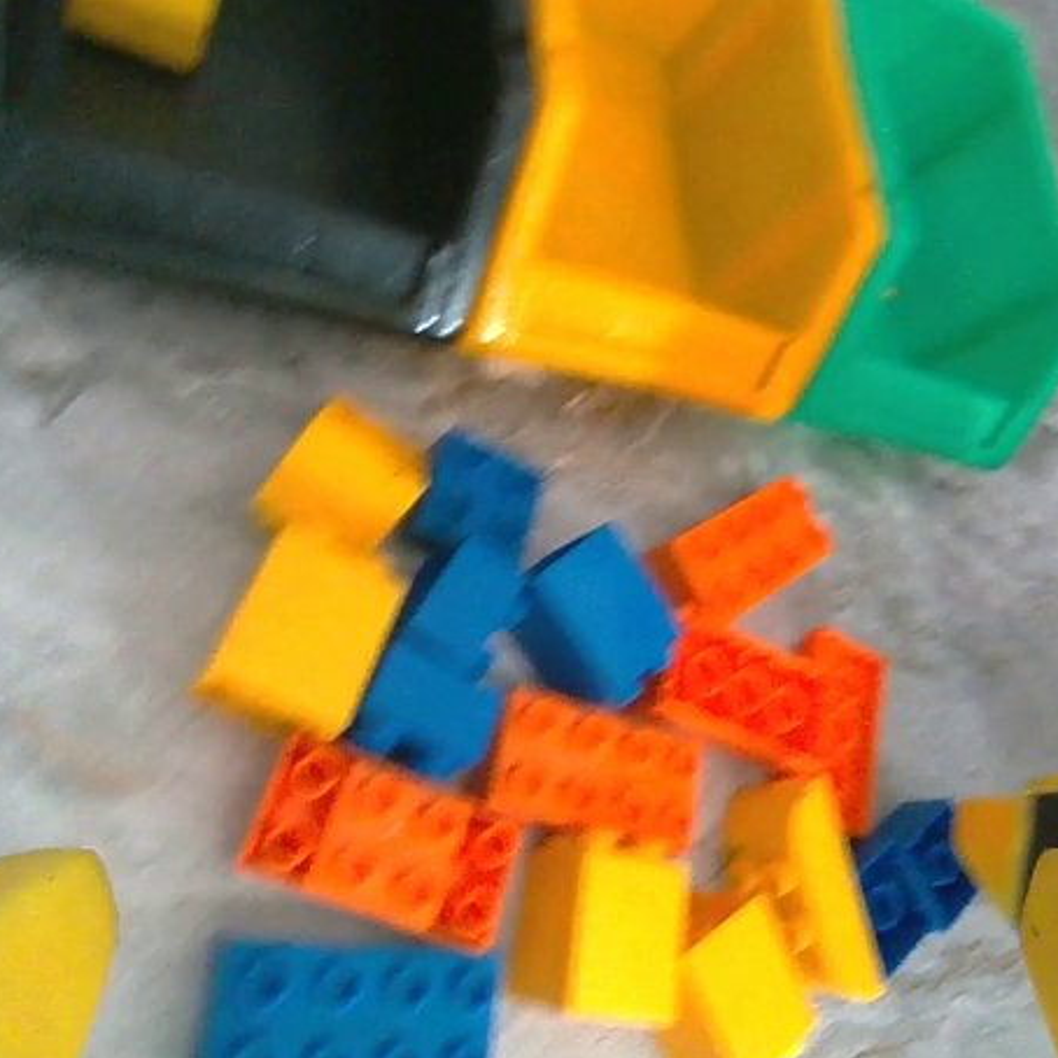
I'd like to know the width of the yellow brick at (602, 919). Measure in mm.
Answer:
42 mm or so.
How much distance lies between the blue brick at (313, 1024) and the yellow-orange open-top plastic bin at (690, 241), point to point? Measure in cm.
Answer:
It's about 28.4 cm.
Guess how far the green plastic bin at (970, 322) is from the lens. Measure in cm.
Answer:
Looks like 37.7 cm.
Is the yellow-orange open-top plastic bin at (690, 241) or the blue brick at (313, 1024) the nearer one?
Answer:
Pretty sure it's the blue brick.
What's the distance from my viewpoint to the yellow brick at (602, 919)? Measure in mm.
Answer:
Looks like 222 mm.
